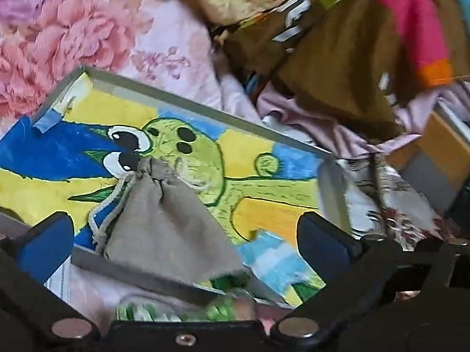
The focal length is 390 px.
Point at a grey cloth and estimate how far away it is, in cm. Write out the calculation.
Position in the image: (165, 233)
Edges: (123, 205), (232, 244)
Size in the image = sqrt((232 - 123)^2 + (244 - 205)^2) = 116 px
Real size ≈ 9.6 cm
Distance from the camera = focal length * real size / size in the image = 390 * 9.6 / 116 = 32.3 cm
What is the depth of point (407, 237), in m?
0.381
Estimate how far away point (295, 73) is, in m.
0.531
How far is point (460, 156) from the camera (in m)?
0.457
